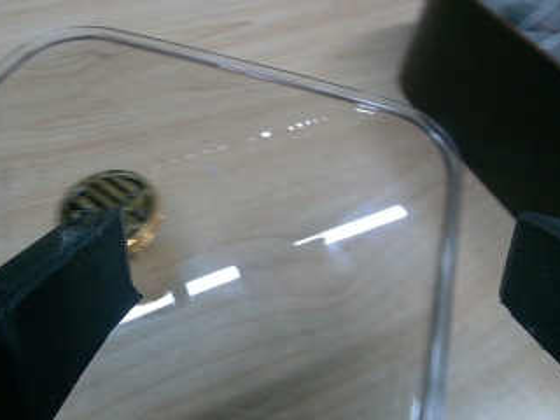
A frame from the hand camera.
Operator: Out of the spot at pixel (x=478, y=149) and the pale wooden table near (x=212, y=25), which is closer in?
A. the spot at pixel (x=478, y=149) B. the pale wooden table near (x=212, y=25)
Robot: A.
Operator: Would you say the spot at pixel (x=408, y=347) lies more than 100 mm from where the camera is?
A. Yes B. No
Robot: A.
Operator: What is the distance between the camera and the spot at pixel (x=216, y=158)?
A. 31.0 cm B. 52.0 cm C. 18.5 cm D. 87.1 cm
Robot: C.
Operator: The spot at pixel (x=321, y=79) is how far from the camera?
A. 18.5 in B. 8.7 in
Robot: B.
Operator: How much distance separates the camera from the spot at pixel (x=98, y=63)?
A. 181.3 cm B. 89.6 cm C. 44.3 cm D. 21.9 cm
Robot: D.
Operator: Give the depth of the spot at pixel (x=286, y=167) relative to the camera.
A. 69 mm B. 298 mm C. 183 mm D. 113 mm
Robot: C.
